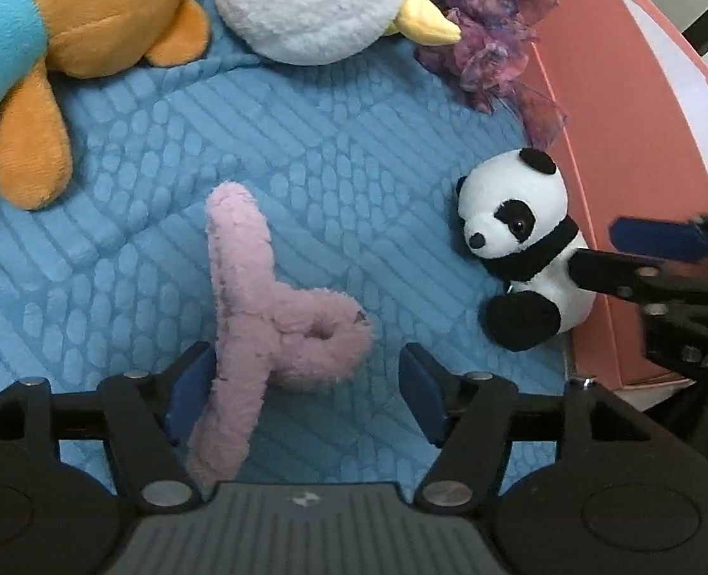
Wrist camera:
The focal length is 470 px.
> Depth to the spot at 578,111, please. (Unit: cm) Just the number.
29.7
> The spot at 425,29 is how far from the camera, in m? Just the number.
0.214
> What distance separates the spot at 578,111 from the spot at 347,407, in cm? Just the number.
26.3
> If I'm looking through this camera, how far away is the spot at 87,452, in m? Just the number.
0.136
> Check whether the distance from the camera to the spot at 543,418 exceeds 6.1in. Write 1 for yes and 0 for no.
0
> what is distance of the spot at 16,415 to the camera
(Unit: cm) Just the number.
7.6
